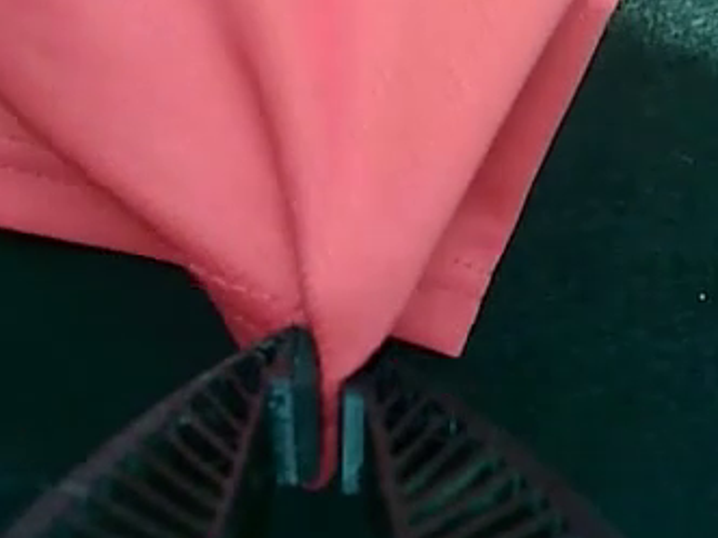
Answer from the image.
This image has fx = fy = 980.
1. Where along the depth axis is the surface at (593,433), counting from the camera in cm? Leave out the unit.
21.2
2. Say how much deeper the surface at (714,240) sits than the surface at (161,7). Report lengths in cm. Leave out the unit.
5.4
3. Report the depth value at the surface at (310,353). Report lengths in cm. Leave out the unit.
13.5
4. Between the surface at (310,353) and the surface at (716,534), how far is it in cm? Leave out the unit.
12.9
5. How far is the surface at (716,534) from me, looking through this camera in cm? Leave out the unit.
22.0
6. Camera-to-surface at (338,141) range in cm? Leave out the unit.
13.8
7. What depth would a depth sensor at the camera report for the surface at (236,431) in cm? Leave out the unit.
11.5
